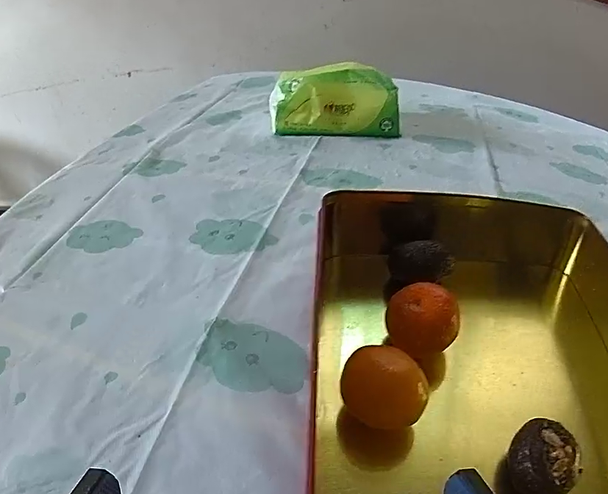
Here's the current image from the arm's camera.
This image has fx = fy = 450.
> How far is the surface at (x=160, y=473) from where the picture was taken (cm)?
Approximately 17.0cm
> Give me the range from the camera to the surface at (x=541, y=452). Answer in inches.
Approximately 6.0in
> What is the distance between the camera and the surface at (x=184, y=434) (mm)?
Approximately 187mm
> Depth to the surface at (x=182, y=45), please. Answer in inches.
Approximately 39.6in
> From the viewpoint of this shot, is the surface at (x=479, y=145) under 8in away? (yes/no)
No
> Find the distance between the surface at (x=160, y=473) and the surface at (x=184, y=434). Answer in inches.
Approximately 0.9in
